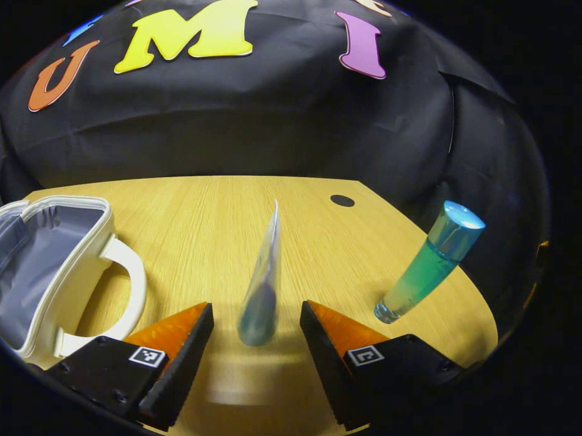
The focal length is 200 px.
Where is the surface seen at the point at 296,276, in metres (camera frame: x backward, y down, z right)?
(-0.217, 0.074, 0.008)

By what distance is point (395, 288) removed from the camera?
16.2 centimetres

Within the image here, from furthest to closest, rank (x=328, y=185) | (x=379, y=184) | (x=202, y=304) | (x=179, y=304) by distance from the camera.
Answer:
(x=379, y=184) > (x=328, y=185) > (x=179, y=304) > (x=202, y=304)

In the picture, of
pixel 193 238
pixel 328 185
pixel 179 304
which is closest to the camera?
pixel 179 304

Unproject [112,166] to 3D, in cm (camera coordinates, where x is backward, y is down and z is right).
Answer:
(-34.2, -16.0, -44.4)

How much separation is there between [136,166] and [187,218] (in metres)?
0.28

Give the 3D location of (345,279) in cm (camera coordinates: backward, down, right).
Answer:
(-22.2, 8.2, 6.7)

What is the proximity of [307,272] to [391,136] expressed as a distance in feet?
1.70

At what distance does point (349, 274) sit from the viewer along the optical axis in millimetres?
231

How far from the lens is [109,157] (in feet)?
1.07

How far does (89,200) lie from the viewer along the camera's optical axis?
0.528 ft

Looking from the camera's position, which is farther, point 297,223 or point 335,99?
point 335,99

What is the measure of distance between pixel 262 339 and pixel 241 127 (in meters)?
0.45

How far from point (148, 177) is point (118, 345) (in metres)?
0.48

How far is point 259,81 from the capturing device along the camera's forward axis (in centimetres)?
34.3

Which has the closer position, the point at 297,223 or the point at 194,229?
the point at 194,229

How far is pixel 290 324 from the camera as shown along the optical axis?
15.9 centimetres

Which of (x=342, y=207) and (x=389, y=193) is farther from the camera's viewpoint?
(x=389, y=193)

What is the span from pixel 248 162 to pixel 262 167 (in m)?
0.04

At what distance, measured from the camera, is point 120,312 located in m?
0.12

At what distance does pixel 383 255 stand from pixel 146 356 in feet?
1.00

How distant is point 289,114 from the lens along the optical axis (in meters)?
0.41

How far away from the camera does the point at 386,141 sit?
19.59 inches
